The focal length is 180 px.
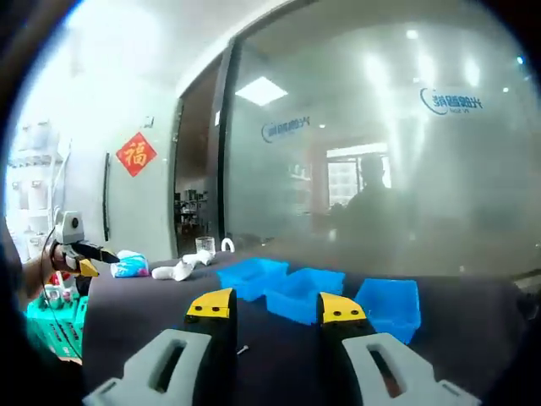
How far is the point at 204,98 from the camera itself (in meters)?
1.248

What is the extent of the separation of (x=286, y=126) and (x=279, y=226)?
40.0cm

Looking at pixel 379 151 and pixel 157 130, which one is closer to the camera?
pixel 379 151

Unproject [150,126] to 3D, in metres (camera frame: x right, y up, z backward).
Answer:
(-1.283, 0.807, -1.274)

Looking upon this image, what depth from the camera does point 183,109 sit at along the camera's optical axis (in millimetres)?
1501

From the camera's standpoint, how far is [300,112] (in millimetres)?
616

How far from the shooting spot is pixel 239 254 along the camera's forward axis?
0.779 m

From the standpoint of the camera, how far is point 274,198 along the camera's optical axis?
71.7cm

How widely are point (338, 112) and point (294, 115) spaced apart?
183 mm

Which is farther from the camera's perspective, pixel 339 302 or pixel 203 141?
pixel 203 141

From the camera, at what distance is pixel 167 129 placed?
141.9 cm

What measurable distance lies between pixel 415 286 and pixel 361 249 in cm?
25.8

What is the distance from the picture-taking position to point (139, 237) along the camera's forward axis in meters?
1.268

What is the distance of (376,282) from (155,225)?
175.9 cm

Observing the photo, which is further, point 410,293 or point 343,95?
point 343,95

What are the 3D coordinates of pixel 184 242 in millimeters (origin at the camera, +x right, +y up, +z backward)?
(-982, -346, -1626)

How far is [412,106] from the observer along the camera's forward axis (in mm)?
370
